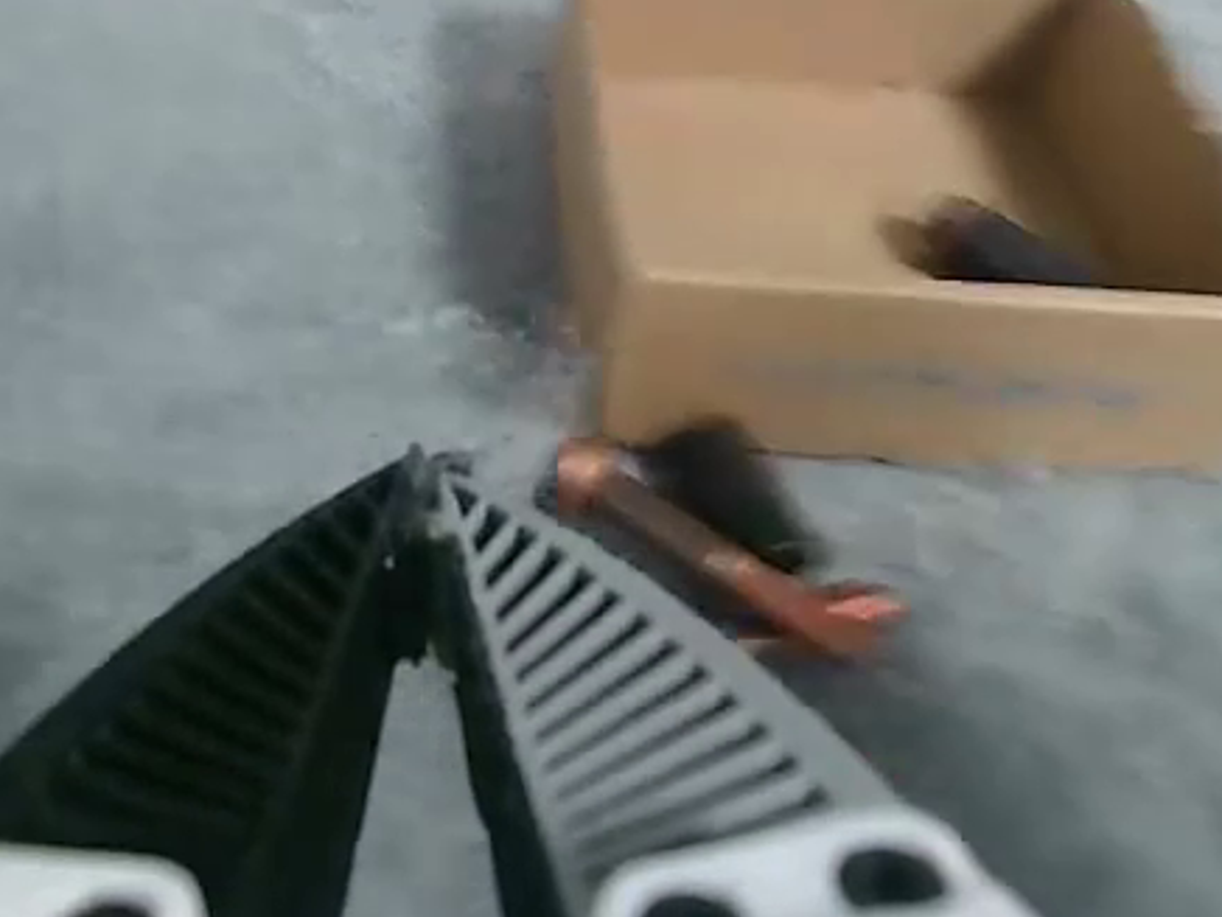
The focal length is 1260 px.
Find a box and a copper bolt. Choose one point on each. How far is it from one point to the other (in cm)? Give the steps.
Box: pixel (777, 91), depth ≈ 38.5 cm
Copper bolt: pixel (839, 618), depth ≈ 24.2 cm
Gap in the image plane ≈ 12.7 cm
Depth gap = 38.5 - 24.2 = 14.3 cm
Distance = √(gap in the image plane² + depth gap²) = √(12.7² + 14.3²) = 19.1 cm
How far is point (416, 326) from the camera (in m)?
0.303
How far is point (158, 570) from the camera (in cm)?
24.7
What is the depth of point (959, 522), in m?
0.272
